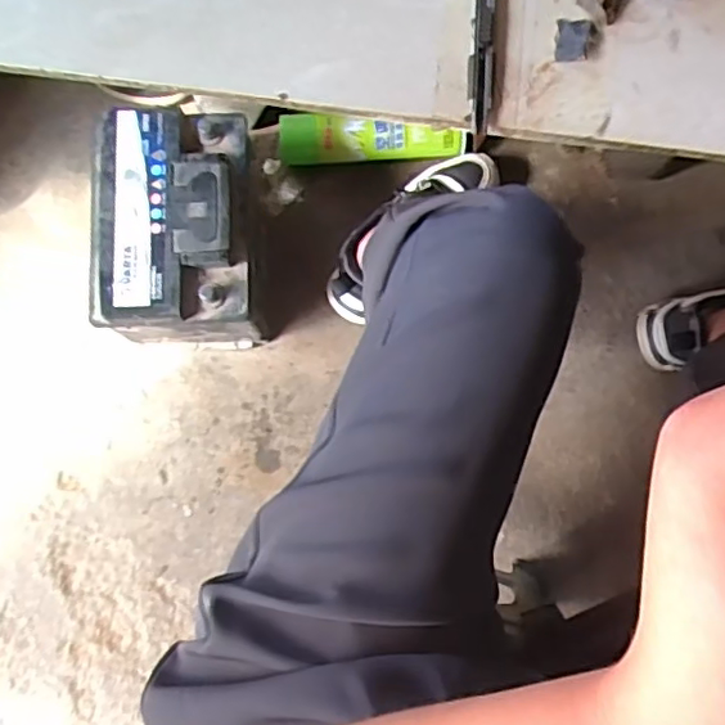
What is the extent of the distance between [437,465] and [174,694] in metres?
0.213

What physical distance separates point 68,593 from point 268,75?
716 mm

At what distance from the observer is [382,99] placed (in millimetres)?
523

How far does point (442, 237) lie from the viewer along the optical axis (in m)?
0.503

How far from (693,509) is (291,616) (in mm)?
317

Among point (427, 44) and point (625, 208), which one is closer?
point (427, 44)

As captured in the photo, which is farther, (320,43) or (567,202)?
(567,202)

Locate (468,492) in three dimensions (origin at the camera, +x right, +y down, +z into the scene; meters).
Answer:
(0.064, 0.079, 0.443)

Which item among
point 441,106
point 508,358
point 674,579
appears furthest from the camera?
point 441,106

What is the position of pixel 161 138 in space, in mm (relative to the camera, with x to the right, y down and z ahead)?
(-215, -240, 781)

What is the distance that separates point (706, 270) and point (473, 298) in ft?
2.075

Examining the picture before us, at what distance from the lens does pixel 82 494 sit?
36.70 inches

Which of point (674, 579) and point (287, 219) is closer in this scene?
point (674, 579)

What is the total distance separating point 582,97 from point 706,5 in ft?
0.395

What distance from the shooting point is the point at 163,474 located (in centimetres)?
92.6

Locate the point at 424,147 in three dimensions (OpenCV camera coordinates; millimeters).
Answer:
(82, -282, 957)

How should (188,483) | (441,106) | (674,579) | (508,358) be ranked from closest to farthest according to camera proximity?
(674,579) → (508,358) → (441,106) → (188,483)

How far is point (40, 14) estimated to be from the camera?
535 mm

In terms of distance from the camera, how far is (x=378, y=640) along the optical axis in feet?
1.410

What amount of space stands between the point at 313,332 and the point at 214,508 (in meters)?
0.255

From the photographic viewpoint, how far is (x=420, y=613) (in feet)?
1.406

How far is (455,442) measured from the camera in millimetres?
441

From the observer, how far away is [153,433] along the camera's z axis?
3.016 feet
